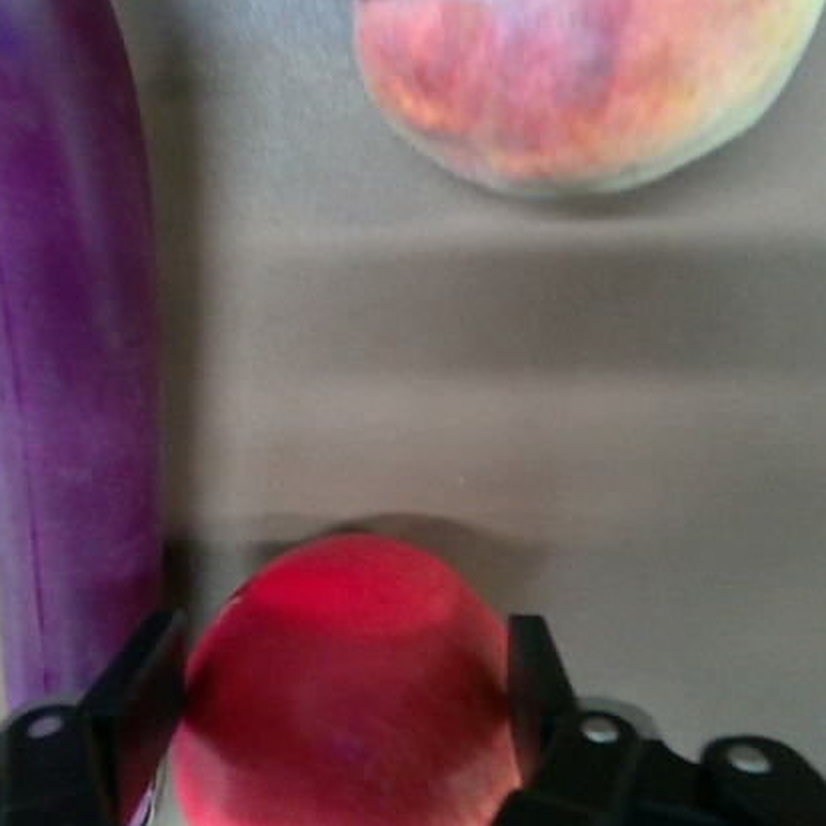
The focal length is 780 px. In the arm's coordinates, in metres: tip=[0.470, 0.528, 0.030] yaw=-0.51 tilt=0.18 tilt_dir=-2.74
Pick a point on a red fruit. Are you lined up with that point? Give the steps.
Red fruit: pixel (345, 719)
Going straight down, the gripper lands at: (350, 648)
Gap right in the picture ≈ 0.003 m
Gap up in the picture ≈ 0.004 m
Picture right, in the arm's axes = (cos(yaw), sin(yaw)) = (cos(-0.51), sin(-0.51)) = (0.873, -0.488)
Picture up, in the arm's axes = (-sin(yaw), cos(yaw)) = (0.488, 0.873)
Move = gap right * picture right + gap up * picture up = 0.003 * (0.873, -0.488) + 0.004 * (0.488, 0.873) = (0.005, 0.002) m
Goal = tip + move = (0.470, 0.528) + (0.005, 0.002) = (0.475, 0.530) m
Length of the move = sqrt(0.005^2 + 0.002^2) = 0.005 m
Lined up (within 0.02 m)? 0.005 < 0.02, so yes
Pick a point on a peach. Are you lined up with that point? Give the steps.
Peach: pixel (567, 69)
Going straight down, the gripper lands at: (350, 648)
Gap right in the picture ≈ 0.037 m
Gap up in the picture ≈ 0.111 m
Picture right, in the arm's axes = (cos(yaw), sin(yaw)) = (cos(-0.51), sin(-0.51)) = (0.873, -0.488)
Picture up, in the arm's axes = (-sin(yaw), cos(yaw)) = (0.488, 0.873)
Move = gap right * picture right + gap up * picture up = 0.037 * (0.873, -0.488) + 0.111 * (0.488, 0.873) = (0.086, 0.079) m
Goal = tip + move = (0.470, 0.528) + (0.086, 0.079) = (0.556, 0.607) m
Length of the move = sqrt(0.086^2 + 0.079^2) = 0.117 m
Lined up (within 0.02 m)? 0.117 >= 0.02, so no
